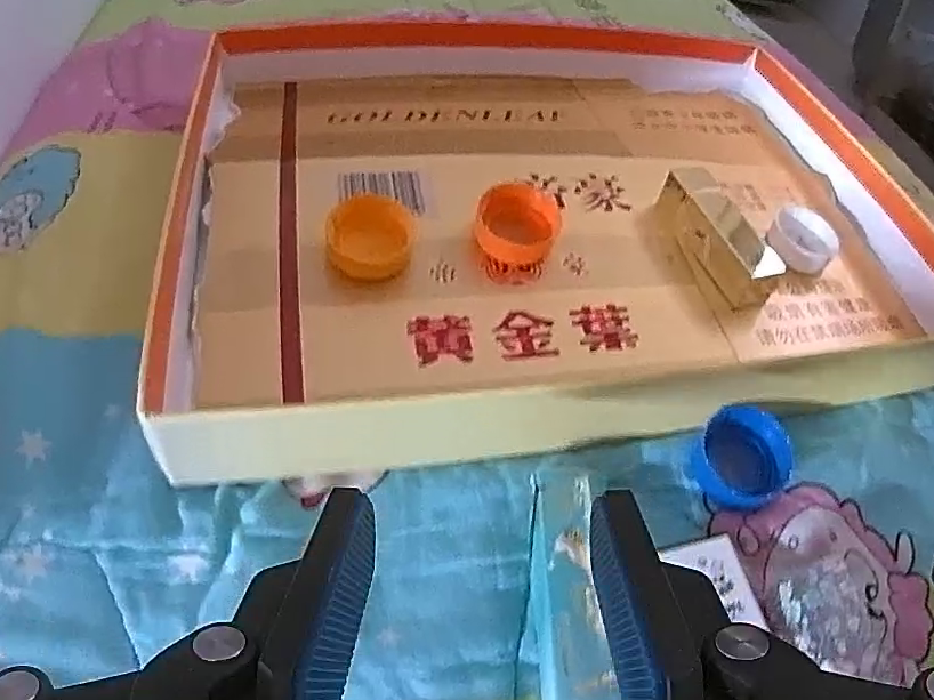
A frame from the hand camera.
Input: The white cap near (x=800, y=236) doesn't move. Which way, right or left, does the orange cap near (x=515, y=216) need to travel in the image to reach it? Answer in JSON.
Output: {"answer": "right"}
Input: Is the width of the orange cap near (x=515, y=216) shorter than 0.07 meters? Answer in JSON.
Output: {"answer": true}
